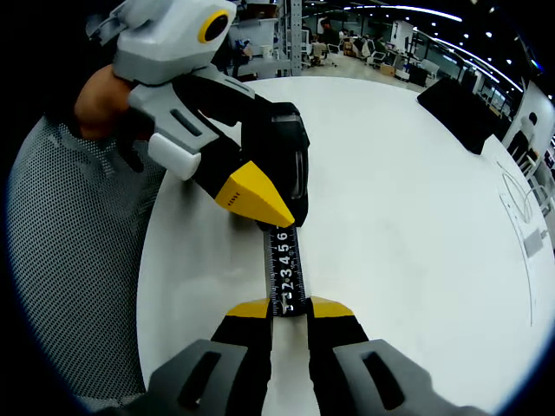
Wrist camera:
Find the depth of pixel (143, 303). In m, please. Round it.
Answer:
Roughly 0.12 m.
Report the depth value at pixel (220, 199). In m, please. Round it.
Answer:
About 0.10 m from the camera.
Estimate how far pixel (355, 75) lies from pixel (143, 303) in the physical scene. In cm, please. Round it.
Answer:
Approximately 371 cm.
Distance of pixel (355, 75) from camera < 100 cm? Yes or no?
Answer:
no
